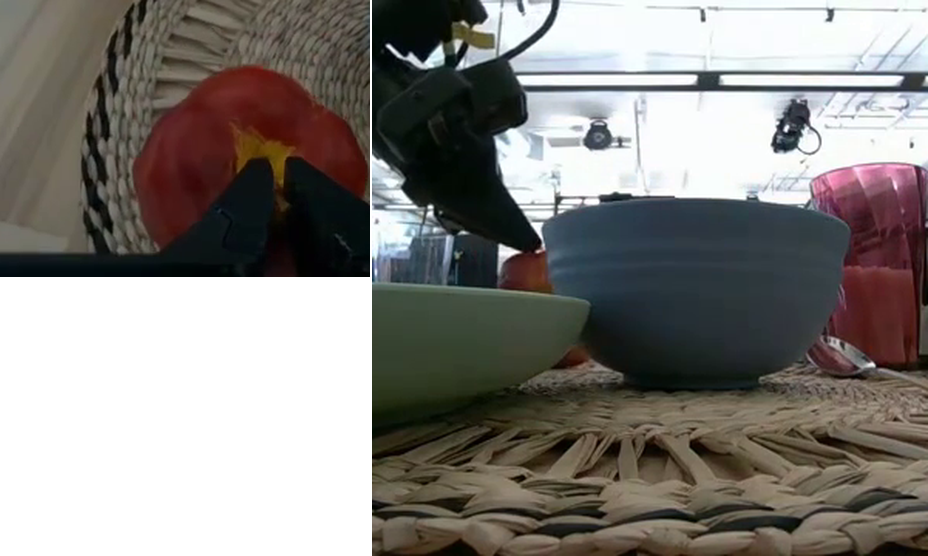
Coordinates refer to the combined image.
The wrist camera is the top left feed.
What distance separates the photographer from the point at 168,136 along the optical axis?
0.406 feet

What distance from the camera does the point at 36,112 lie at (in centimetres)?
21.7

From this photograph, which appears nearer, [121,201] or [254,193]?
[254,193]

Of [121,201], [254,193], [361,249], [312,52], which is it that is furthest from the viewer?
[312,52]

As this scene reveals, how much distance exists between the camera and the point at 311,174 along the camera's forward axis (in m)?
0.091

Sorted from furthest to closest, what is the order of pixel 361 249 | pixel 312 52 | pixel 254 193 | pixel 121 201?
pixel 312 52, pixel 121 201, pixel 254 193, pixel 361 249

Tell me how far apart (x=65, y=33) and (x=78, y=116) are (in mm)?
54

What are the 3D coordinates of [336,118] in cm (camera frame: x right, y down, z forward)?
(4.6, -0.6, 12.1)

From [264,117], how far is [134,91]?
106mm

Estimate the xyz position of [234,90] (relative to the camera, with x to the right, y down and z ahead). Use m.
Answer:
(0.015, -0.014, 0.120)

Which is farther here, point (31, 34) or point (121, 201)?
point (31, 34)

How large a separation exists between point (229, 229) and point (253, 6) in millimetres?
199

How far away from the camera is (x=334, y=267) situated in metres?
0.067

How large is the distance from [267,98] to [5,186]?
13.8cm

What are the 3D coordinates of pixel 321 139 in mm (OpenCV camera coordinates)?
(39, 0, 115)

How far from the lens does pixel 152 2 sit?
0.777 ft

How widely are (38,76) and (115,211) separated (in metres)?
0.089

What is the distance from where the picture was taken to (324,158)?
0.370 feet

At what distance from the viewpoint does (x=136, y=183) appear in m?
0.133

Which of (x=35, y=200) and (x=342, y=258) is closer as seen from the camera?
(x=342, y=258)

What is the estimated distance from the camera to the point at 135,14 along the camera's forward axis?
0.764 ft

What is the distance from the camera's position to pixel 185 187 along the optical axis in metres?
0.116
